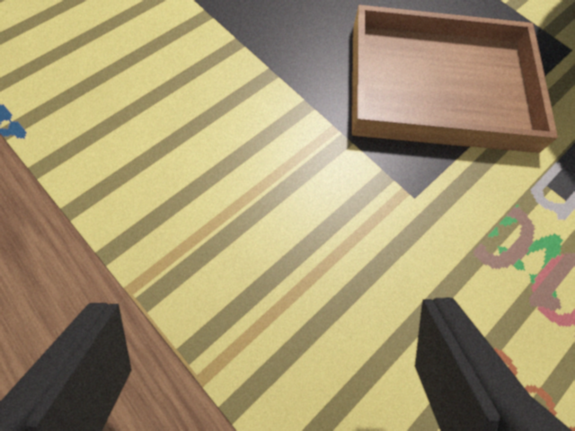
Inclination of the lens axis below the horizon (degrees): 67
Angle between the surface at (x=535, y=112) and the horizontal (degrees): 89
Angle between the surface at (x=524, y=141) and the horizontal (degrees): 90
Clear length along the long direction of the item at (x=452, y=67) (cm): 7
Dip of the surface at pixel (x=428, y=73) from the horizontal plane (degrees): 0
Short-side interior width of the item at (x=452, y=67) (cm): 5
